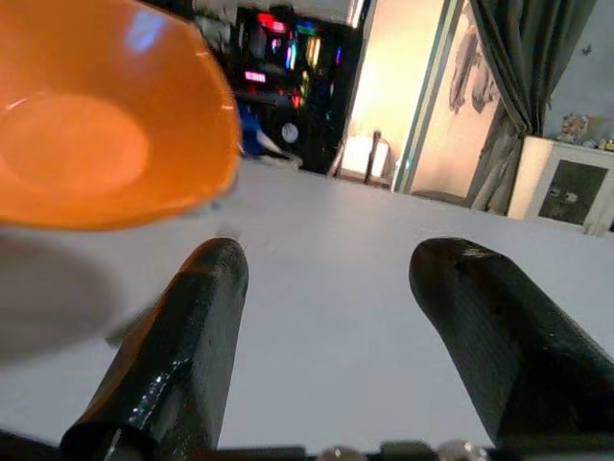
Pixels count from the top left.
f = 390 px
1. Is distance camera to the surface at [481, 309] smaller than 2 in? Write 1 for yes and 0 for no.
0
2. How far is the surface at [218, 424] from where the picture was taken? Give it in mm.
around 77 mm
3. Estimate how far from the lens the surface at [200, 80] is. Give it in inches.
around 11.1 in
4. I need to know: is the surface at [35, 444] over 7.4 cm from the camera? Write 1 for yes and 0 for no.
1
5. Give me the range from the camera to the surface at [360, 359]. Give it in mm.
around 263 mm
